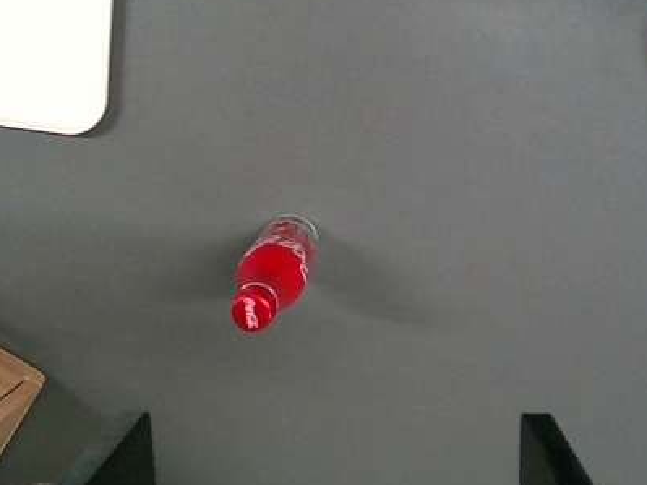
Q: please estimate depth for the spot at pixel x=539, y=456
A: The depth of the spot at pixel x=539, y=456 is 12.2 centimetres.
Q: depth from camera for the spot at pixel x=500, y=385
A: Seen from the camera, the spot at pixel x=500, y=385 lies at a depth of 61.6 centimetres.
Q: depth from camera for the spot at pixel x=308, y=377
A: The spot at pixel x=308, y=377 sits 62.9 centimetres from the camera.
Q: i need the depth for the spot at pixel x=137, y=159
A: By my estimate, the spot at pixel x=137, y=159 is 58.7 centimetres from the camera.
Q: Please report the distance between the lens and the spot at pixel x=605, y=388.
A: The scene depth at the spot at pixel x=605, y=388 is 60.9 centimetres.
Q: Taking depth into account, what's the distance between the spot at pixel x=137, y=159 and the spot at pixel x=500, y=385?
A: The distance separating the spot at pixel x=137, y=159 and the spot at pixel x=500, y=385 is roughly 41.1 centimetres.
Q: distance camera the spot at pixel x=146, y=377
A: The spot at pixel x=146, y=377 has a depth from the camera of 64.2 centimetres.
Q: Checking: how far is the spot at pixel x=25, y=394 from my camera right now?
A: Measured from the camera, the spot at pixel x=25, y=394 is 61.2 centimetres away.
